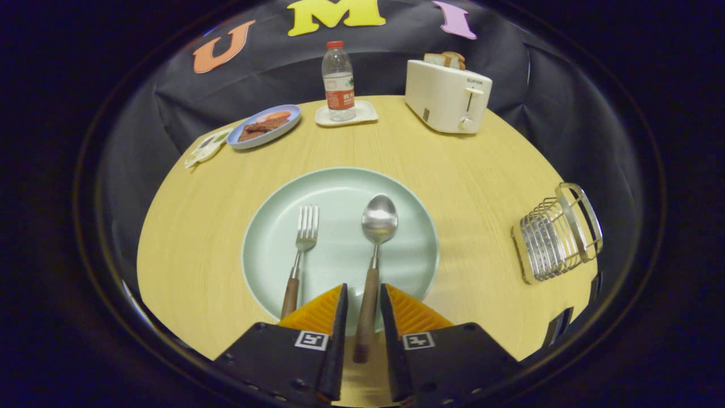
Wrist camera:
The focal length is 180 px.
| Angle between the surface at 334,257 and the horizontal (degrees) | 0 |
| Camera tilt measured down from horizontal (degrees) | 56 |
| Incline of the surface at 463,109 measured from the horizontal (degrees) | 89 |
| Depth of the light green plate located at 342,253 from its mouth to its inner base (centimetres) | 2.4 |
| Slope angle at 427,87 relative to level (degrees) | 89 |
